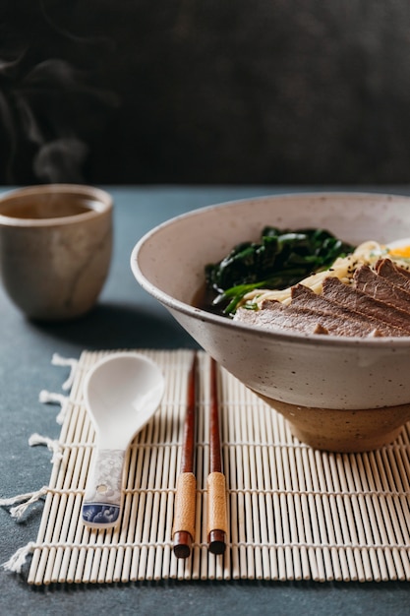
I'm about to grab the spoon handle. How wide is it?
0.8 in

Tell me the distance from the viewpoint to the spoon handle.
21.7 in

If you measured the cooked spinach with a tape, what would you get along its longest side?
4.2 in

